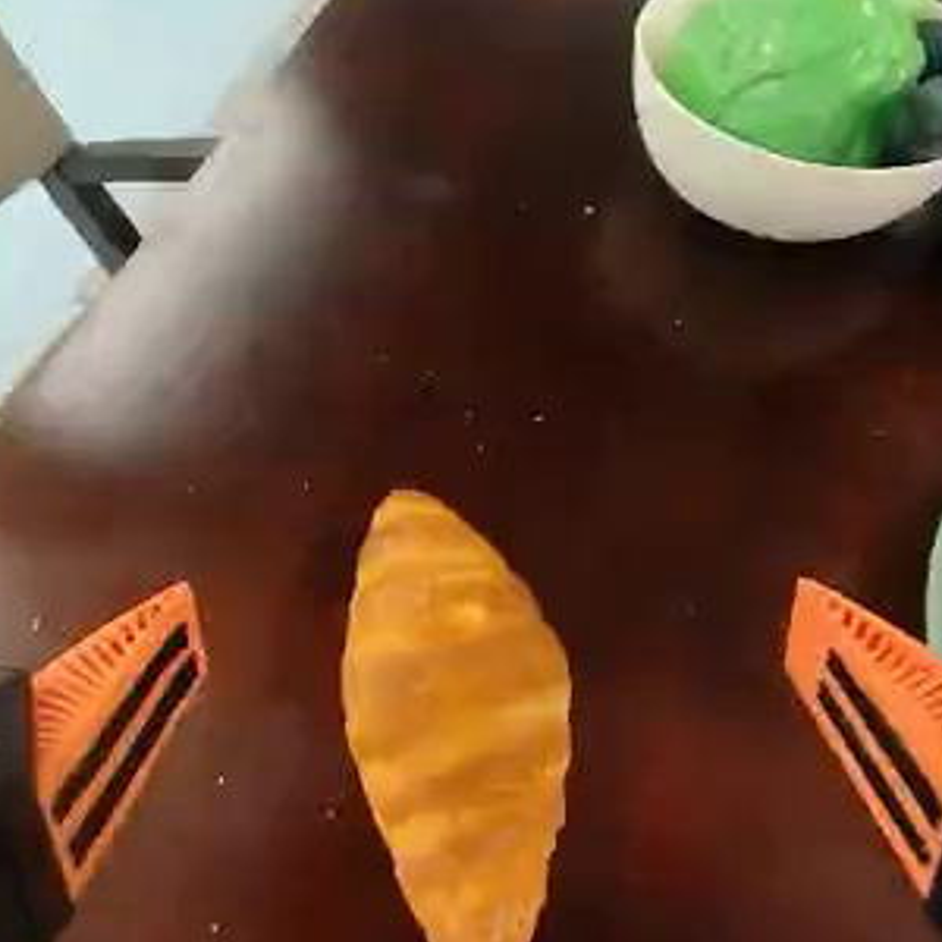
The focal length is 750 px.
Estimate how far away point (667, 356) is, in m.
0.326
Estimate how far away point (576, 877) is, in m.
0.223
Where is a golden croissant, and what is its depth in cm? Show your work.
Pixel: (453, 673)
Edges: (350, 737), (569, 737)
Size in pixels = 569 - 350 = 219 px
Real size ≈ 6.2 cm
Depth = focal length · real size / size in pixels = 750 · 6.2 / 219 = 21.2 cm
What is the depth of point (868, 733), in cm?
14.6
